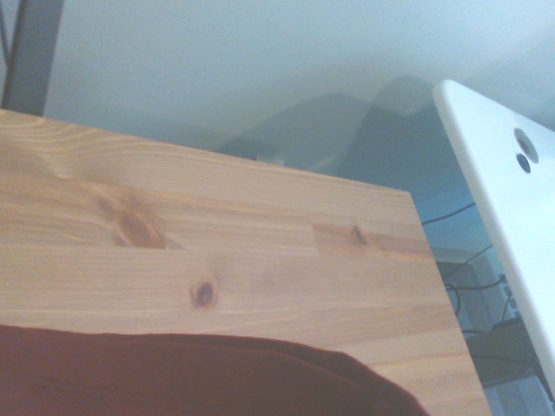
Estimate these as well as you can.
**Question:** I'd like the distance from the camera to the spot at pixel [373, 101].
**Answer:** Around 38.4 inches

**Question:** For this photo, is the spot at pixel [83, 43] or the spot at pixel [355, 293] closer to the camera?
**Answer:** The spot at pixel [355, 293]

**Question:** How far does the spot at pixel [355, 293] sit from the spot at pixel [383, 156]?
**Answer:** Around 28.9 inches

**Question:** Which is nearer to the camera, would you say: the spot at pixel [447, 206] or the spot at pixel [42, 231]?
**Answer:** The spot at pixel [42, 231]

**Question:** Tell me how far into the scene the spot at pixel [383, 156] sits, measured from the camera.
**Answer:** Around 46.1 inches

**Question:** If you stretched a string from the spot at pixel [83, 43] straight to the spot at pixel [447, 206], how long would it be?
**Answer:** Around 43.5 inches

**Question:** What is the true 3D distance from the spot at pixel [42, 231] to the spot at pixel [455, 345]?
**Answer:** Around 16.3 inches

